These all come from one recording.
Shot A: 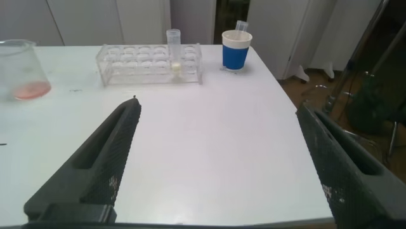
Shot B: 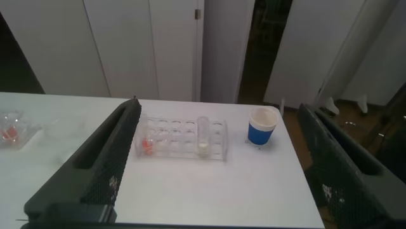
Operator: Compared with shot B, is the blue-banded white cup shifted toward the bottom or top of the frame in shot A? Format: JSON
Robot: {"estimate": "top"}
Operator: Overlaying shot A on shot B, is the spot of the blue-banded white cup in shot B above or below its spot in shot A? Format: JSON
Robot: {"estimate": "below"}
